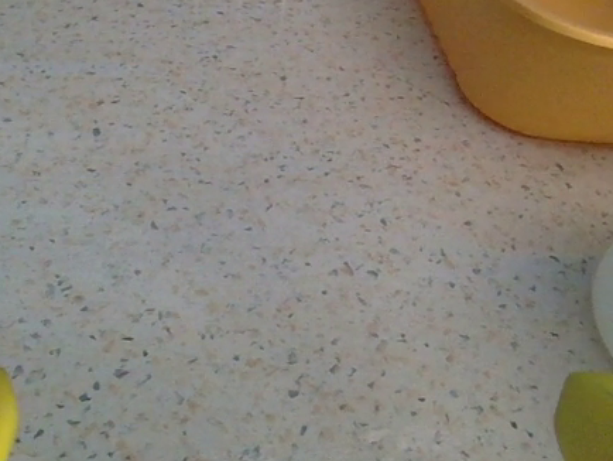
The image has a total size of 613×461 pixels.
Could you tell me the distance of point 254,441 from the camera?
16.2cm

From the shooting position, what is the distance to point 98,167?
0.710ft

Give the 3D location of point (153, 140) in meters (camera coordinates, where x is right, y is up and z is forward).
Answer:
(-0.065, 0.038, 0.230)

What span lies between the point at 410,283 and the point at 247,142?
91 mm

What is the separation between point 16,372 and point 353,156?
15.4cm

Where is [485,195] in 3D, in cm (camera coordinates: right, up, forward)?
(7.7, 1.5, 24.0)

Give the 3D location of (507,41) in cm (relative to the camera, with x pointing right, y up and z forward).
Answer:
(8.6, 8.1, 23.5)

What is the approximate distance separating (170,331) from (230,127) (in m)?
0.100

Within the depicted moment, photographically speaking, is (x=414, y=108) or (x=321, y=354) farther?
(x=414, y=108)

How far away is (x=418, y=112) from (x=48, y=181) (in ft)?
0.562

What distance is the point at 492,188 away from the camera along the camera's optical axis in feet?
0.800

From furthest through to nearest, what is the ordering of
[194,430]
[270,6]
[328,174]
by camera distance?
[270,6] > [328,174] > [194,430]

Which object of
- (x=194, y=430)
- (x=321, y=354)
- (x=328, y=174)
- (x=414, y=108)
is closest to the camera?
(x=194, y=430)

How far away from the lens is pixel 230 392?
0.557 feet

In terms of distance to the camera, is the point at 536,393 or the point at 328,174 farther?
the point at 328,174

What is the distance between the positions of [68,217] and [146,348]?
2.44 inches

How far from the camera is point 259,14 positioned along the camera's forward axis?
300mm

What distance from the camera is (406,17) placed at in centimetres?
32.6

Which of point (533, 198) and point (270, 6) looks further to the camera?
point (270, 6)

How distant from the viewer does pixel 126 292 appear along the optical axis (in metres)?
0.184

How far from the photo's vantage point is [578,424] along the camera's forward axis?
0.092 meters

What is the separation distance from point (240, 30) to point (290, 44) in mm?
28

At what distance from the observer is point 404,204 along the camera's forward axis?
0.751ft
